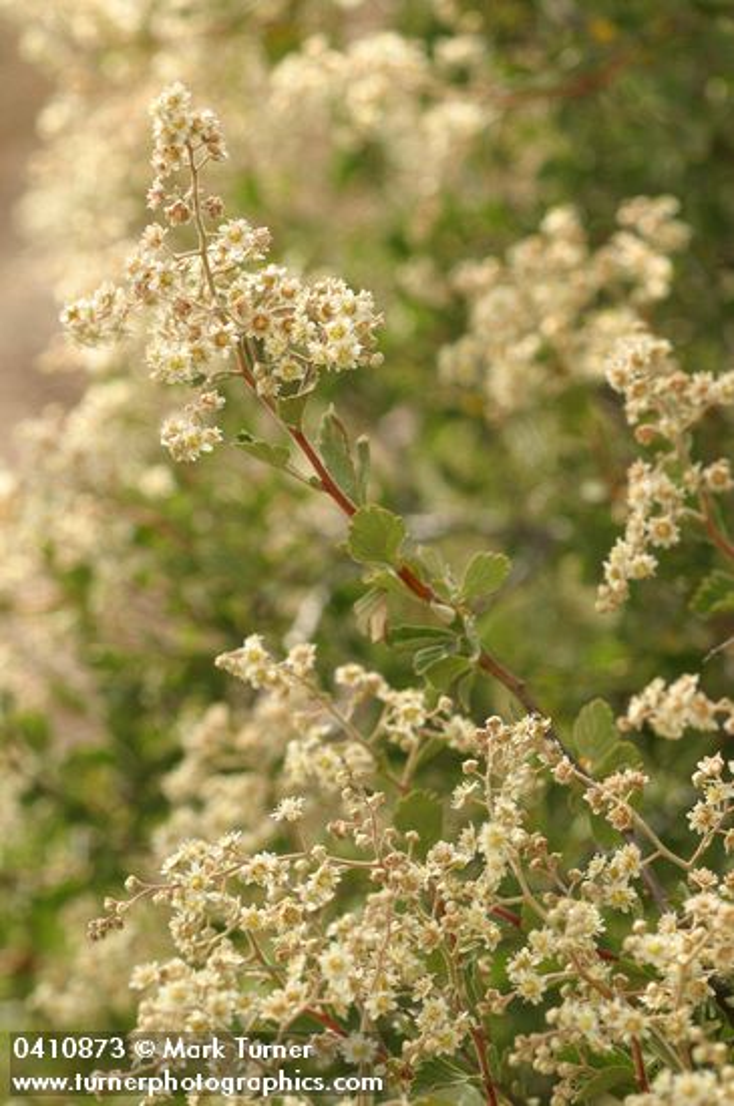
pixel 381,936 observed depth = 0.37 m
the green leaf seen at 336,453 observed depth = 0.41 m
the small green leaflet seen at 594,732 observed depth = 0.42 m
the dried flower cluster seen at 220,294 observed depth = 0.39 m
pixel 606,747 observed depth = 0.42 m
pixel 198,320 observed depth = 0.38 m
